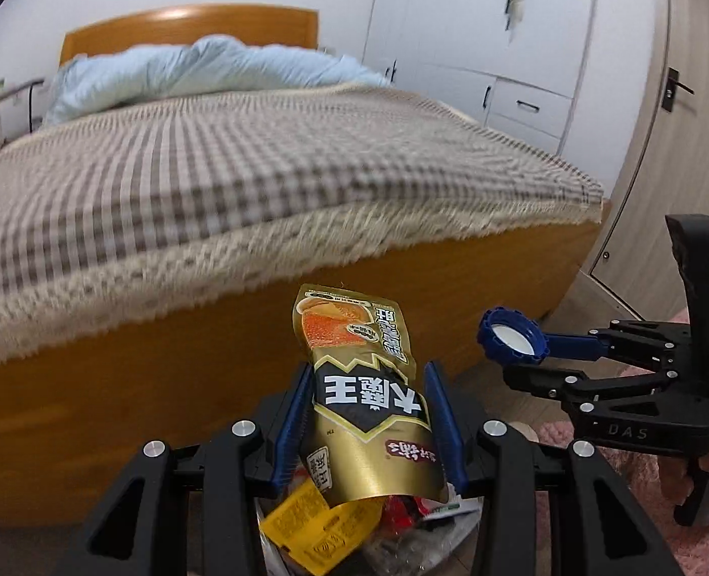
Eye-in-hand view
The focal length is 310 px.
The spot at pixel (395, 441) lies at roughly four inches from the camera.
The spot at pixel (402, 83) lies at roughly sixty-seven inches from the camera.
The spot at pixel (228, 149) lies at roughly seven inches from the camera.
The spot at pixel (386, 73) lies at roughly seventy-one inches from the camera.
